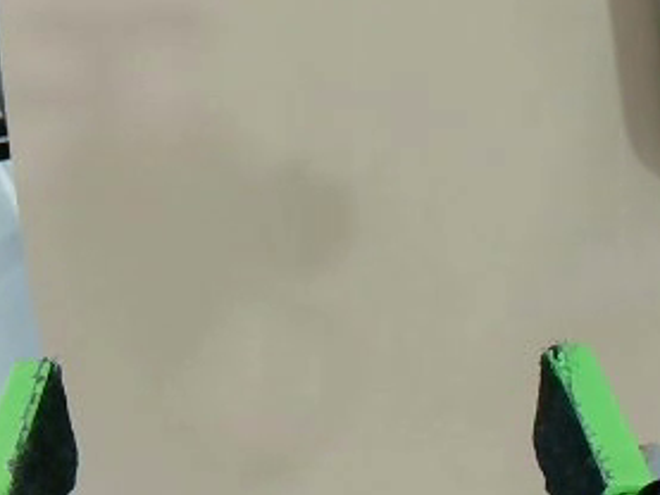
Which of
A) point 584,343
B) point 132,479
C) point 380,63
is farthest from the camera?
point 132,479

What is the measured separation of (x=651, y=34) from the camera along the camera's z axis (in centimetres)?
37.9

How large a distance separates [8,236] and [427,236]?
1.048 meters

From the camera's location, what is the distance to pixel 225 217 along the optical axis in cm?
40.9

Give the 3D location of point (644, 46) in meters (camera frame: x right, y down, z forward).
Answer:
(0.148, -0.092, 0.380)

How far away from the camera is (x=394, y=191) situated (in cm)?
40.2

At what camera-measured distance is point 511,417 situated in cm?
42.4

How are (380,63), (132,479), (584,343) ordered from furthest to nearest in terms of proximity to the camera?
(132,479), (584,343), (380,63)

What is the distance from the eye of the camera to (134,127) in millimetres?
401

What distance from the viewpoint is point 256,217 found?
40.8cm

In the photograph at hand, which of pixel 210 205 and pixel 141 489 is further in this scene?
pixel 141 489

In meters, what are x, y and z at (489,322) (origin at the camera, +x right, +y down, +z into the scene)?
(0.077, 0.037, 0.413)

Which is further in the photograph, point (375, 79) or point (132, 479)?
point (132, 479)

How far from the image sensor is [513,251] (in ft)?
1.329

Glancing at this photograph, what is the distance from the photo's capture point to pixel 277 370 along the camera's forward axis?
1.393ft

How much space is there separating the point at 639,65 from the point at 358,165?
14.1cm

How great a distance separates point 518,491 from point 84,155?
277 mm

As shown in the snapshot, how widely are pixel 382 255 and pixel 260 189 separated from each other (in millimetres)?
65

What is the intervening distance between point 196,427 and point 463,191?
17.9cm

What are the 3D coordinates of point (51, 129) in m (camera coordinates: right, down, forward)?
(-0.136, -0.055, 0.403)

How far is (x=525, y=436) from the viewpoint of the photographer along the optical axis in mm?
426

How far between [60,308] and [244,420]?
108 millimetres
